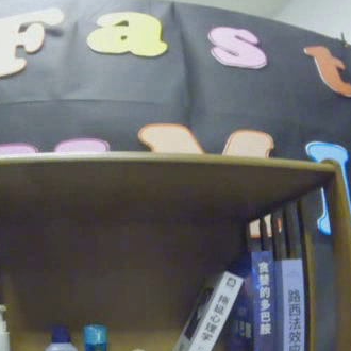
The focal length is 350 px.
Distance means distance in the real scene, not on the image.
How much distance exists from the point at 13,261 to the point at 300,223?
1.813 feet

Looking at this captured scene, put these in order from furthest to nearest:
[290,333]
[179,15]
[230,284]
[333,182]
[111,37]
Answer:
[179,15] → [111,37] → [230,284] → [333,182] → [290,333]

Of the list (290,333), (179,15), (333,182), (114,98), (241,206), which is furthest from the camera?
(179,15)

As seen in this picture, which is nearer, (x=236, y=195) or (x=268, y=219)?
(x=236, y=195)

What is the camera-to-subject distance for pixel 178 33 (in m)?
1.034

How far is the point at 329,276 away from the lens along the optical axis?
860 mm

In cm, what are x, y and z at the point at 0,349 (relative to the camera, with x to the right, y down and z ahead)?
(-29.8, 32.5, 46.4)

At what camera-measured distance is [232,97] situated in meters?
0.965

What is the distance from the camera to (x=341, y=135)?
1.071m

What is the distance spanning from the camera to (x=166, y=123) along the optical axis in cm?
86.6

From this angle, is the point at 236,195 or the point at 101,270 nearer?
the point at 236,195

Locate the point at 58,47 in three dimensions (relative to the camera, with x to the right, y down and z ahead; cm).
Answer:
(-31.9, -45.1, 92.2)

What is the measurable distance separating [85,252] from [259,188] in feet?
1.228

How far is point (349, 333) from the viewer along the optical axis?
0.362 meters

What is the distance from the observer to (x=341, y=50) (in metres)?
1.319

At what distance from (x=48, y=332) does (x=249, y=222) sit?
495 millimetres

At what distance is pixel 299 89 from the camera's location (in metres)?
1.087

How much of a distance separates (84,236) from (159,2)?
965 mm

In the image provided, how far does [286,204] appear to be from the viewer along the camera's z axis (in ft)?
1.950

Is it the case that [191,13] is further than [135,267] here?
Yes

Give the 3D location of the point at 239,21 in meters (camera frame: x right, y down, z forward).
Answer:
(0.246, -0.668, 1.161)

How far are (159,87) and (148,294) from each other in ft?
1.982

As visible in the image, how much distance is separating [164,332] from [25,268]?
32.2 centimetres
